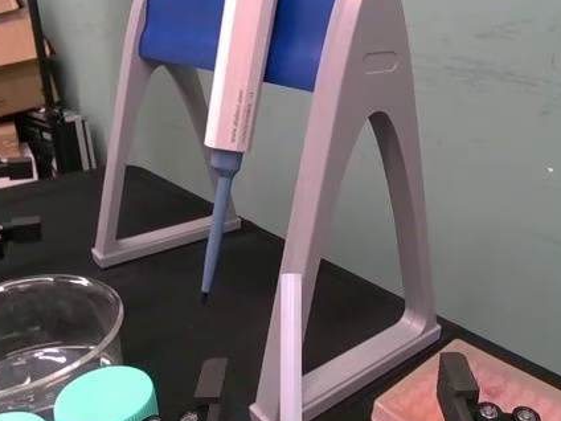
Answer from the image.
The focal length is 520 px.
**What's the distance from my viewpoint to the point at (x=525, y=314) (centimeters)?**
approx. 69.0 centimeters

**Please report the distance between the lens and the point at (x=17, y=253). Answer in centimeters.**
approx. 56.7 centimeters

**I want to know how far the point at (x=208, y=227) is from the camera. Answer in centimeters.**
approx. 59.6 centimeters

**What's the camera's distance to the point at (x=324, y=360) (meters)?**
approx. 0.401 meters

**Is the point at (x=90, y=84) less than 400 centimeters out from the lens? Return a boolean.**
true

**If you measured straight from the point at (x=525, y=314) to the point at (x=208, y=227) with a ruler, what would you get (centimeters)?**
approx. 43.9 centimeters

